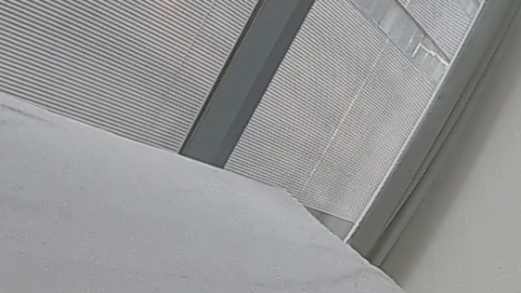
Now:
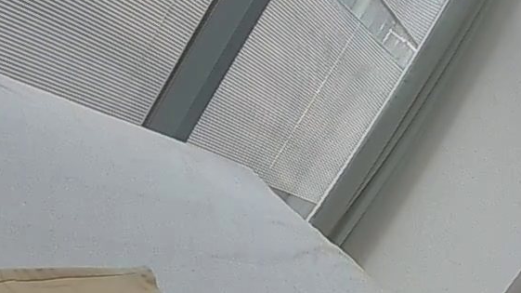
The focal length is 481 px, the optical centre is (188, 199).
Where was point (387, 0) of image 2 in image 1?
[415, 14]
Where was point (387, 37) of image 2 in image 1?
[416, 51]
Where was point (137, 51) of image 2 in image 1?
[173, 80]
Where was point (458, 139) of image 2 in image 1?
[494, 153]
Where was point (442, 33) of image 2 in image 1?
[473, 48]
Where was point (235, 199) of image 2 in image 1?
[275, 224]
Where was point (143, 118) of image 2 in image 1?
[180, 144]
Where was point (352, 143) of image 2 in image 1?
[388, 162]
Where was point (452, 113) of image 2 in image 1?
[487, 127]
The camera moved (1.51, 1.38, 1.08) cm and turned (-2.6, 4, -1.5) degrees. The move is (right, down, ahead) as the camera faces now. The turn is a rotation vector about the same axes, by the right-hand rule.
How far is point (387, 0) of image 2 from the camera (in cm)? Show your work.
In image 1: (415, 14)
Lens distortion: too large to triangulate
Estimated depth ≈ 181.1 cm
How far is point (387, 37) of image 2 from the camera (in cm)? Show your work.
In image 1: (416, 51)
Lens distortion: too large to triangulate
Estimated depth ≈ 192.1 cm
